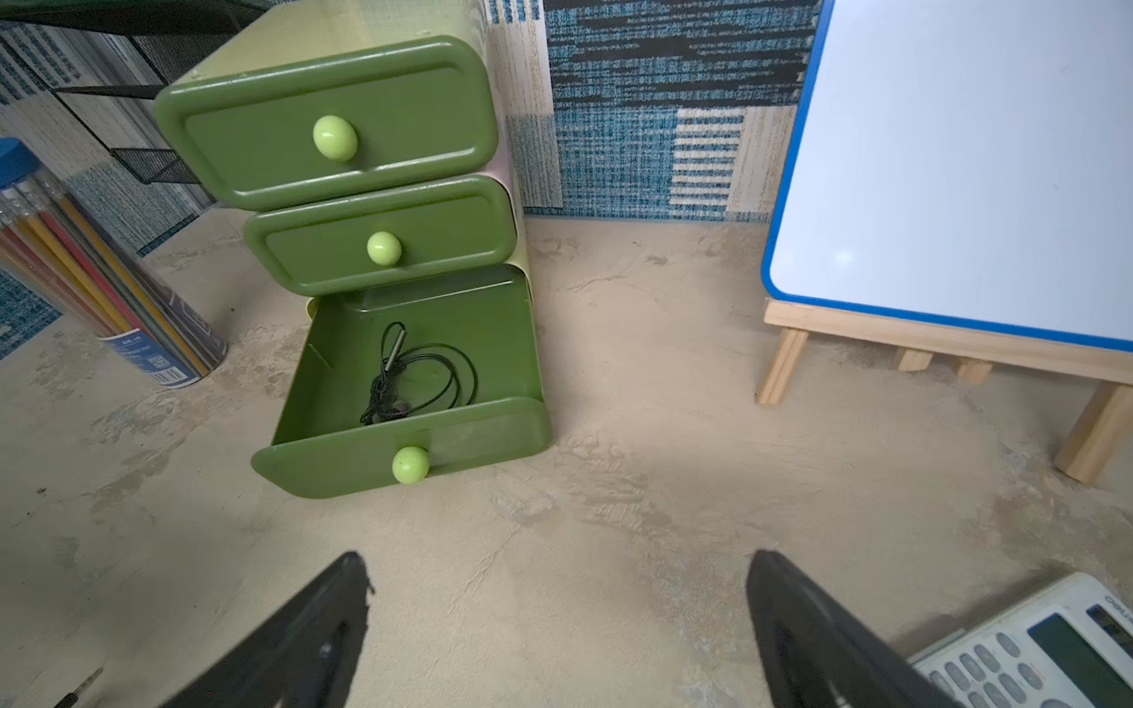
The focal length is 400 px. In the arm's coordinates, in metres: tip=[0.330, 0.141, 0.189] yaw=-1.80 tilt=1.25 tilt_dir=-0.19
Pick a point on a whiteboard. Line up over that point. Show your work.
Whiteboard: pixel (953, 207)
Spot straight below the gripper: (596, 692)
Error right in the picture ≈ 0.213 m
Error up in the picture ≈ 0.178 m
Picture right, in the arm's axes = (cos(yaw), sin(yaw)) = (cos(-1.80), sin(-1.80)) = (-0.227, -0.974)
Picture up, in the arm's axes = (-sin(yaw), cos(yaw)) = (0.974, -0.227)
Move = error right × picture right + error up × picture up = 0.213 × (-0.227, -0.974) + 0.178 × (0.974, -0.227) = (0.125, -0.248) m
Goal = tip + move = (0.330, 0.141) + (0.125, -0.248) = (0.455, -0.107) m
Distance to move = √(0.125² + (-0.248)²) = 0.278 m
Lined up already (within 0.02 m)? 0.278 ≥ 0.02, so no
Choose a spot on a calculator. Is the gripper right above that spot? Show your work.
Calculator: pixel (1009, 652)
Spot straight below the gripper: (596, 692)
Error right in the picture ≈ 0.205 m
Error up in the picture ≈ 0.013 m
Picture right, in the arm's axes = (cos(yaw), sin(yaw)) = (cos(-1.80), sin(-1.80)) = (-0.227, -0.974)
Picture up, in the arm's axes = (-sin(yaw), cos(yaw)) = (0.974, -0.227)
Move = error right × picture right + error up × picture up = 0.205 × (-0.227, -0.974) + 0.013 × (0.974, -0.227) = (-0.034, -0.203) m
Goal = tip + move = (0.330, 0.141) + (-0.034, -0.203) = (0.296, -0.062) m
Distance to move = √((-0.034)² + (-0.203)²) = 0.206 m
Lined up (within 0.02 m)? 0.206 ≥ 0.02, so no
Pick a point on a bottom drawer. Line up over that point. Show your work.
Bottom drawer: pixel (328, 455)
Spot straight below the gripper: (596, 692)
Error right in the picture ≈ -0.174 m
Error up in the picture ≈ 0.111 m
Picture right, in the arm's axes = (cos(yaw), sin(yaw)) = (cos(-1.80), sin(-1.80)) = (-0.227, -0.974)
Picture up, in the arm's axes = (-sin(yaw), cos(yaw)) = (0.974, -0.227)
Move = error right × picture right + error up × picture up = -0.174 × (-0.227, -0.974) + 0.111 × (0.974, -0.227) = (0.148, 0.144) m
Goal = tip + move = (0.330, 0.141) + (0.148, 0.144) = (0.478, 0.285) m
Distance to move = √(0.148² + 0.144²) = 0.206 m
Lined up already (within 0.02 m)? 0.206 ≥ 0.02, so no
